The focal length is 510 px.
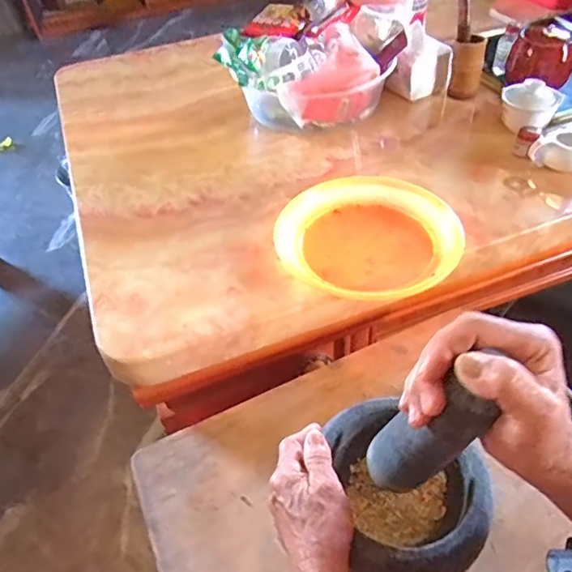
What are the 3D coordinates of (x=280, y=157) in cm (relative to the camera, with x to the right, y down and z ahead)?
(-0.8, -20.6, 82.2)

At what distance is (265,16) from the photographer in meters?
0.821

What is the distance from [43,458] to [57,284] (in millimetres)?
511

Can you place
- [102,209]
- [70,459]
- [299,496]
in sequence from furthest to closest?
[70,459] > [102,209] > [299,496]

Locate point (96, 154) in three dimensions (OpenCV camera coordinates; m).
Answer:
(-0.314, -0.218, 0.850)

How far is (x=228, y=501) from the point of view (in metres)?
0.498

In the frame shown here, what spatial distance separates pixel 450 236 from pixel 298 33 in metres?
0.421

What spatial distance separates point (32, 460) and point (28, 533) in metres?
0.153

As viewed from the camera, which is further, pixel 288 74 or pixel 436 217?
pixel 288 74

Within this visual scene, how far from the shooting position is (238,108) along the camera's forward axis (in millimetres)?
921

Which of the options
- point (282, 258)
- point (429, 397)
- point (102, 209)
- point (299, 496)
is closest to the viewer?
point (429, 397)

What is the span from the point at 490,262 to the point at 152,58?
839 millimetres

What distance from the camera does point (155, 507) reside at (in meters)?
0.497

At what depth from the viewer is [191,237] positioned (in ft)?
2.288

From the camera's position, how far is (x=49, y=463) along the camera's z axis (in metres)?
1.027

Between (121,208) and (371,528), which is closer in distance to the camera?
(371,528)

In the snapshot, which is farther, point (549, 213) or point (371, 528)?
point (549, 213)

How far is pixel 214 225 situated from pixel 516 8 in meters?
1.045

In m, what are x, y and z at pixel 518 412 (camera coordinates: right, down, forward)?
(0.119, 0.065, 0.264)

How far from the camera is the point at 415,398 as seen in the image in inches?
12.25

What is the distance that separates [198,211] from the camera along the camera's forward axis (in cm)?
73.5

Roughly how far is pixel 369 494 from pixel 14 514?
2.623ft

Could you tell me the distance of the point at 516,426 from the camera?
10.71 inches
